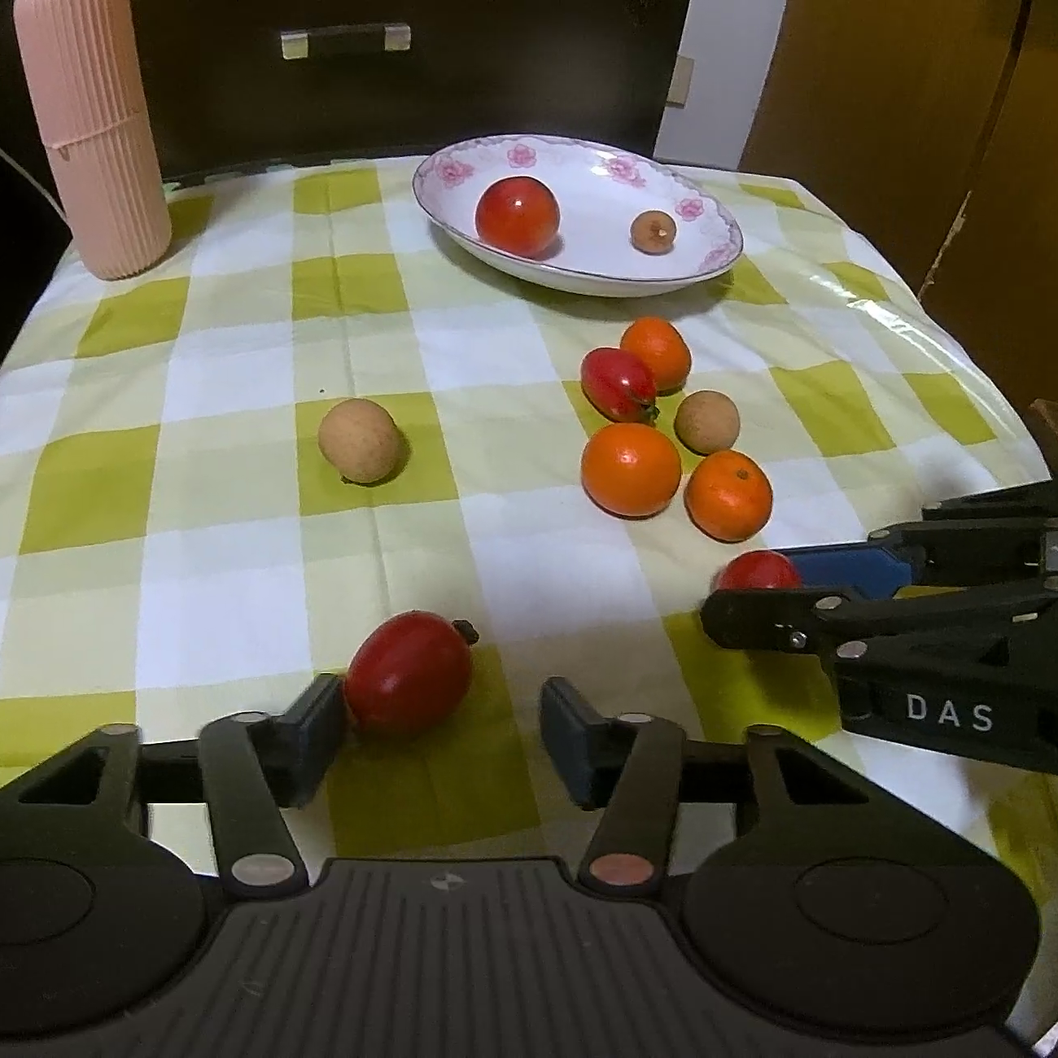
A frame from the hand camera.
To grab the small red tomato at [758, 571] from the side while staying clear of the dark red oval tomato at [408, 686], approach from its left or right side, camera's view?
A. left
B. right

B

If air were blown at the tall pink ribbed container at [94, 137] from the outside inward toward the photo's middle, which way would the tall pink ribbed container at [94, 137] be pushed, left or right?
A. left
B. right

B

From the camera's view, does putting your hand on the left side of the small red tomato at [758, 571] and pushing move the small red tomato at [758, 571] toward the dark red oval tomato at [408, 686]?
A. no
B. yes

A

